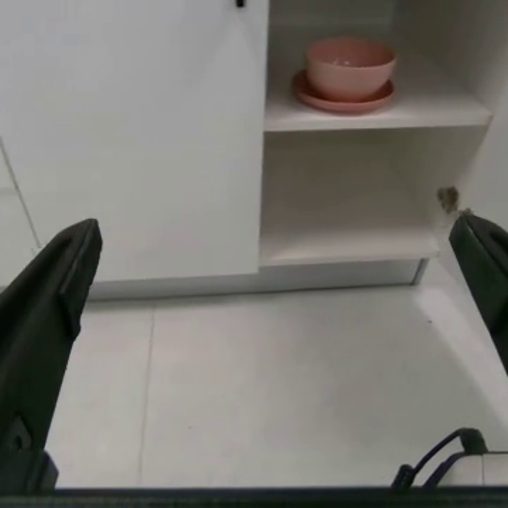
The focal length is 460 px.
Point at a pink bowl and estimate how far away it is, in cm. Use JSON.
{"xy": [359, 75], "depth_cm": 68.9}
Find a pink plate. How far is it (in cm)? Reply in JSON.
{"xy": [302, 91], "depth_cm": 74.6}
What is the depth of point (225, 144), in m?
0.708
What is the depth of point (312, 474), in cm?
71.4
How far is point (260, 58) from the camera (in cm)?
63.0
